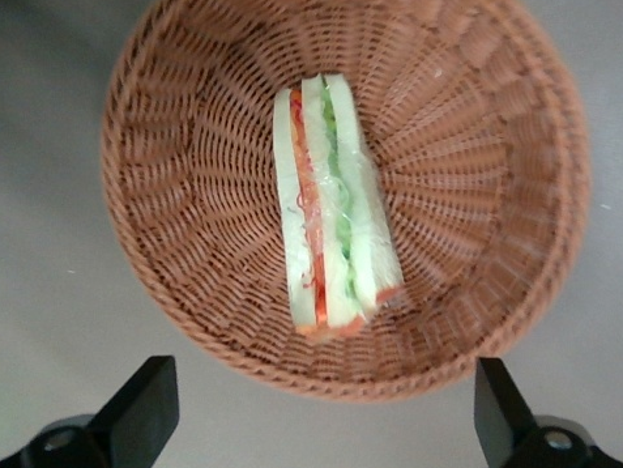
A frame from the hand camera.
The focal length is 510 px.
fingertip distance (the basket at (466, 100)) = 203mm
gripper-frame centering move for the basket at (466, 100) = right by 74mm, up by 89mm
